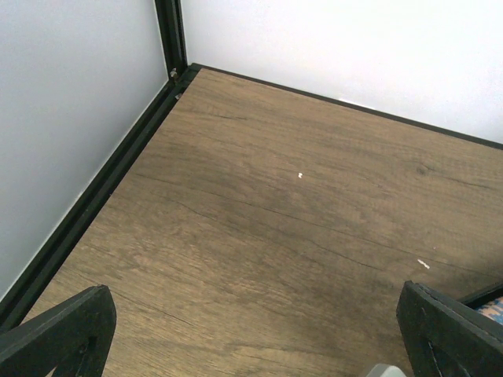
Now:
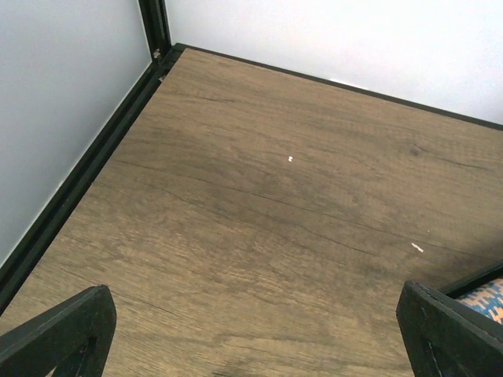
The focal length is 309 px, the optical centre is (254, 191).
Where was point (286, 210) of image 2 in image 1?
[295, 225]
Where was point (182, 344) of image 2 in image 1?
[194, 352]
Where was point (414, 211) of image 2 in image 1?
[420, 228]
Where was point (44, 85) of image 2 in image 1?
[71, 102]
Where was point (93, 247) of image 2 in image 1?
[111, 255]
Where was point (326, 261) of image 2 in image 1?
[334, 275]
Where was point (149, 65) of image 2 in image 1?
[166, 83]
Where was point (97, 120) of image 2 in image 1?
[116, 135]
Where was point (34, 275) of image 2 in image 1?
[55, 281]
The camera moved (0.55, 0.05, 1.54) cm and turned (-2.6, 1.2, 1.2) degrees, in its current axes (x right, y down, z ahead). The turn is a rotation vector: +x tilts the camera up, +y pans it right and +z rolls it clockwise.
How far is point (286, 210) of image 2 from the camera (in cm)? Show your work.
Same point in image 1: (295, 225)
Lens distortion: small
Without the rotation = (295, 225) rotated by (2.6, -1.2, -1.2) degrees = (289, 210)
Shift in x = 289 - 286 = 3 px, too small to triangulate
Estimated depth ≈ 36.1 cm
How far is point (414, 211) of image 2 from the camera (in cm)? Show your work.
Same point in image 1: (420, 228)
Lens distortion: small
Without the rotation = (420, 228) rotated by (2.6, -1.2, -1.2) degrees = (412, 210)
Shift in x = 412 - 414 = -2 px, too small to triangulate
Estimated depth ≈ 37.5 cm
